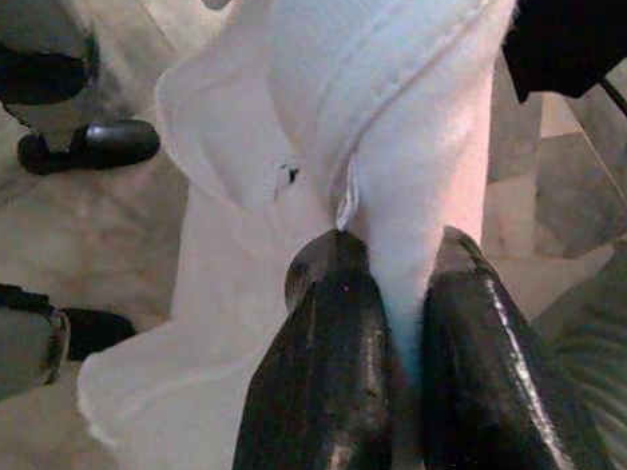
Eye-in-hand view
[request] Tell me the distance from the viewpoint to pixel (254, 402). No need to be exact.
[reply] ~0.07m
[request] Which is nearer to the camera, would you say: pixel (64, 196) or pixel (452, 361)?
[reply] Pixel (452, 361)
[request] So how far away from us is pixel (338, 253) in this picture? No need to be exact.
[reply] ~0.07m
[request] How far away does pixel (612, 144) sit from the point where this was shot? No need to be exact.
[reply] ~0.91m
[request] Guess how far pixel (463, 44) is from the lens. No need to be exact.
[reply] ~0.06m
